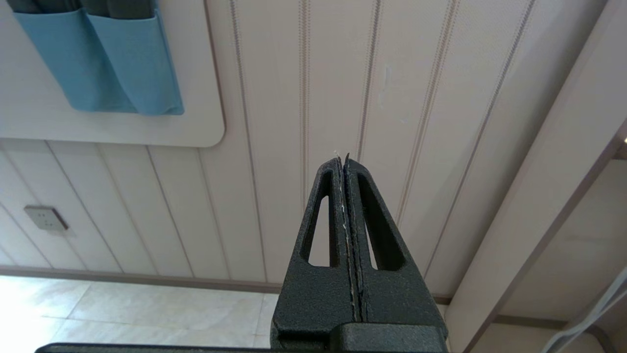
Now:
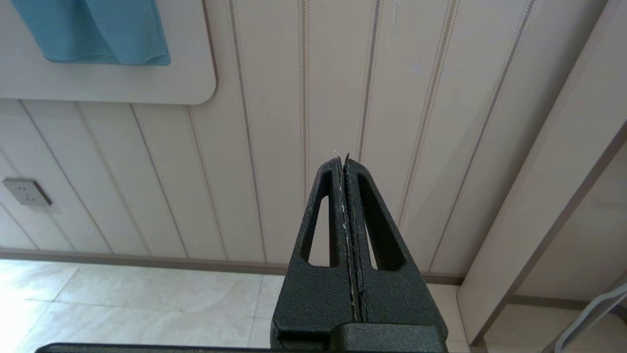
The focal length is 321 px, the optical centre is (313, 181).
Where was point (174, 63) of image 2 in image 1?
[187, 113]
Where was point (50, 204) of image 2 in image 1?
[66, 228]
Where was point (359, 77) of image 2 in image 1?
[353, 126]
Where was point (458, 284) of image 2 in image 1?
[446, 304]
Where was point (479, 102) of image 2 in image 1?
[462, 148]
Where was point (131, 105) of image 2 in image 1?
[147, 147]
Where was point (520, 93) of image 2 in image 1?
[498, 141]
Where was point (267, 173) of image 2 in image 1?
[269, 205]
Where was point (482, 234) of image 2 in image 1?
[468, 260]
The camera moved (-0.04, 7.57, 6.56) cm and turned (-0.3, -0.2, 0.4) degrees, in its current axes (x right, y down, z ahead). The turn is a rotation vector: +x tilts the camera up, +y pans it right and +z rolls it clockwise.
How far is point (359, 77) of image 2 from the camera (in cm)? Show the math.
Same point in image 1: (353, 126)
Lens distortion: small
Without the rotation = (353, 126) rotated by (0.3, 0.2, -0.4) degrees = (354, 124)
Parallax in y = 124 - 77 = 47 px
Pixels from centre = 124 - 181 = -57 px
Depth = (focal length × move down - pixels from centre × move ahead) / parallax = (321 × 7.57 - (-57) × 6.56) / 47 = (2429.97 - (-373.92)) / 47 = 2803.89 / 47 = 59.7 cm
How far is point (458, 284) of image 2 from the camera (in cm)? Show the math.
Same point in image 1: (446, 304)
Lens distortion: small
Without the rotation = (446, 304) rotated by (0.3, 0.2, -0.4) degrees = (448, 301)
Parallax in y = 301 - 284 = 17 px
Pixels from centre = 301 - 181 = 120 px
Depth = (focal length × move down - pixels from centre × move ahead) / parallax = (321 × 7.57 - 120 × 6.56) / 17 = (2429.97 - 787.2) / 17 = 1642.77 / 17 = 96.6 cm
